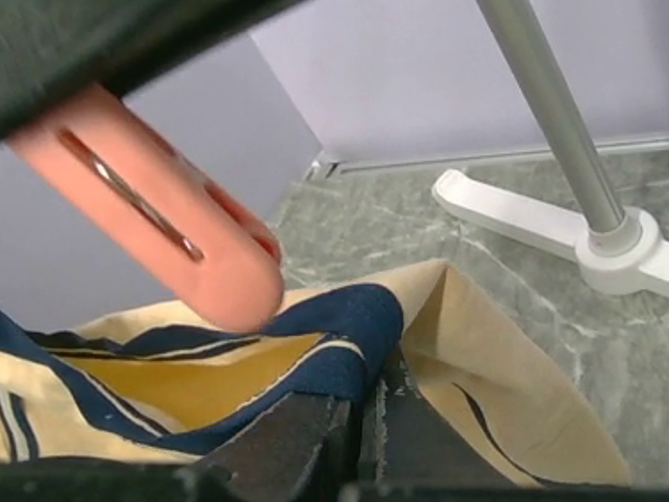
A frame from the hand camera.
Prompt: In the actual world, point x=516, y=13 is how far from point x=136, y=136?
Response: 28.0 centimetres

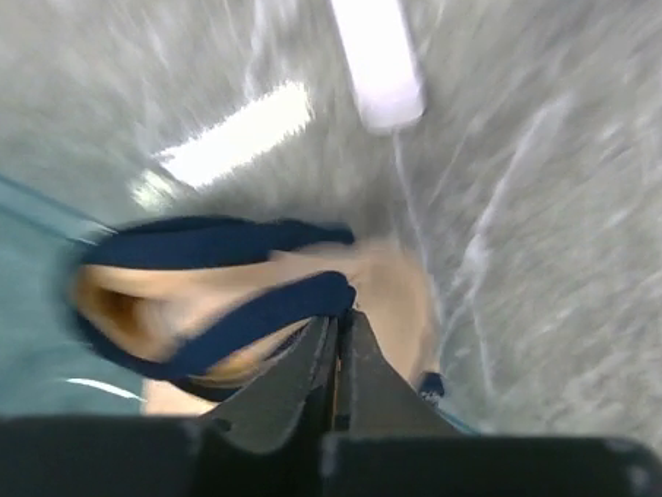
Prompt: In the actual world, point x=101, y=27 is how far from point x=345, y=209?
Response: 14.4 centimetres

